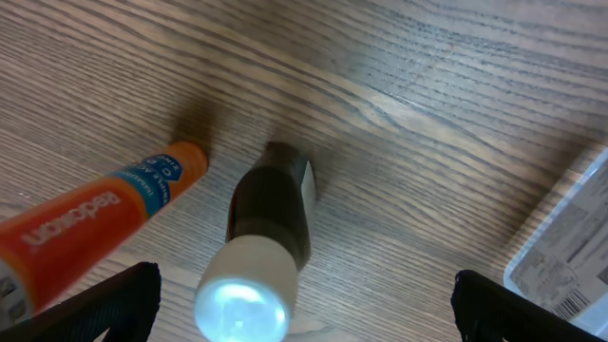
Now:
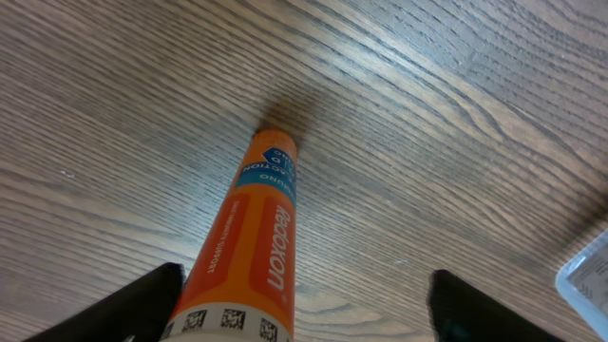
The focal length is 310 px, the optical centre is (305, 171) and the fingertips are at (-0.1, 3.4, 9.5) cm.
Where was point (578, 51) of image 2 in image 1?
[450, 40]
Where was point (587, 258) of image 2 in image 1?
[527, 253]
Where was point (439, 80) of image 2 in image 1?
[322, 81]
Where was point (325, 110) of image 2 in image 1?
[225, 120]
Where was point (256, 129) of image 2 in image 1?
[169, 143]
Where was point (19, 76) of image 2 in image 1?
out of view
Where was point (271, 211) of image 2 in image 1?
[93, 194]
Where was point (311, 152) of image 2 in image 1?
[220, 160]
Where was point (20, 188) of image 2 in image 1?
out of view
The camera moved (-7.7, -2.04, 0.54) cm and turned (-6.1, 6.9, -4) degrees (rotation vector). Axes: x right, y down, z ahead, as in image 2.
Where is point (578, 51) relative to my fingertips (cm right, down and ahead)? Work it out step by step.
Match in image 1: (450, 40)
Lens distortion: small
Corrected for the turn = (450, 40) rotated by (6.1, -6.9, 4) degrees = (422, 16)
Disparity in x = 422 - 578 = -156 px
Pixels from centre = 422 - 305 = 117 px
Depth = (focal length * move right - pixels from centre * move ahead) / disparity = (310 * (-7.7) - 117 * 0.54) / (-156) = (-2387 - 63.18) / (-156) = -2450.18 / (-156) = 15.7 cm
Right of the camera ≈ 14.0 cm
Down from the camera ≈ -6.2 cm
Offset = (right, down, depth) - fingertips = (14.0, -6.2, 15.7) - (-0.1, 3.4, 9.5) = (14.1, -9.6, 6.2) cm
Would closing now pinch that exact spot? no
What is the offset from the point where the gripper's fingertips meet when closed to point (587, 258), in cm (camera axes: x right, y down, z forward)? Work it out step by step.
Match in image 1: (527, 253)
Lens distortion: small
Corrected for the turn = (527, 253) rotated by (6.1, -6.9, 4) degrees = (466, 227)
Disparity in x = 466 - 587 = -121 px
Pixels from centre = 466 - 305 = 161 px
Depth = (focal length * move right - pixels from centre * move ahead) / disparity = (310 * (-7.7) - 161 * 0.54) / (-121) = (-2387 - 86.94) / (-121) = -2473.94 / (-121) = 20.4 cm
Right of the camera ≈ 18.8 cm
Down from the camera ≈ 5.8 cm
Offset = (right, down, depth) - fingertips = (18.8, 5.8, 20.4) - (-0.1, 3.4, 9.5) = (18.9, 2.4, 10.9) cm
Would closing now pinch that exact spot? no
